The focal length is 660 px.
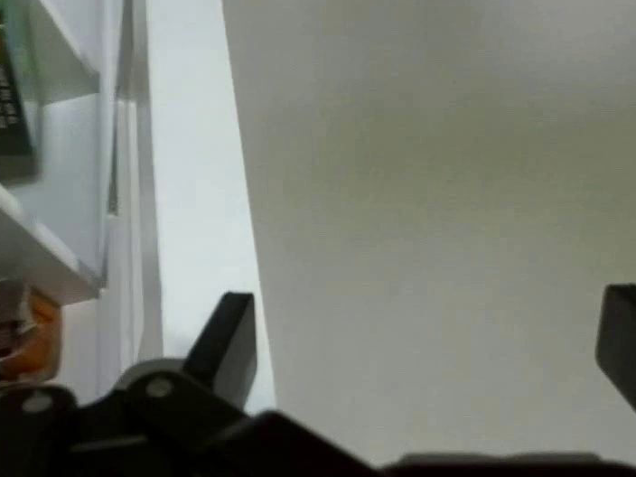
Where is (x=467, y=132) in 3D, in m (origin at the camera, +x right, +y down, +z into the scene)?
(0.167, -0.119, 0.742)

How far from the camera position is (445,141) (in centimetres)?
74.0

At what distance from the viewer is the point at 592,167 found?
0.71 metres

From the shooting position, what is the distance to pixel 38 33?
695 mm

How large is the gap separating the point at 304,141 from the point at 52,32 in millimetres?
297

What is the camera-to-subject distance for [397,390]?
25.11 inches

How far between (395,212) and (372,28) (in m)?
0.26

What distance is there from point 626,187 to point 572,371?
0.21 m

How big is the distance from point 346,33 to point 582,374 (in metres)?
0.47

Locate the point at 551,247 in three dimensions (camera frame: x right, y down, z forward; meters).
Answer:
(0.236, 0.009, 0.678)

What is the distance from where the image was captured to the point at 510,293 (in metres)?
0.66

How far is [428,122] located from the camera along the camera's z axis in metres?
0.75

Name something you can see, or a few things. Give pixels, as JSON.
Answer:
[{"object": "white strip", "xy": [193, 117]}]

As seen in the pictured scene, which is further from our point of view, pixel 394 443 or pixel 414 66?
pixel 414 66

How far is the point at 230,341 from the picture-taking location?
0.13m

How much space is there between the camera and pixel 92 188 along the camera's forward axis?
2.427 ft
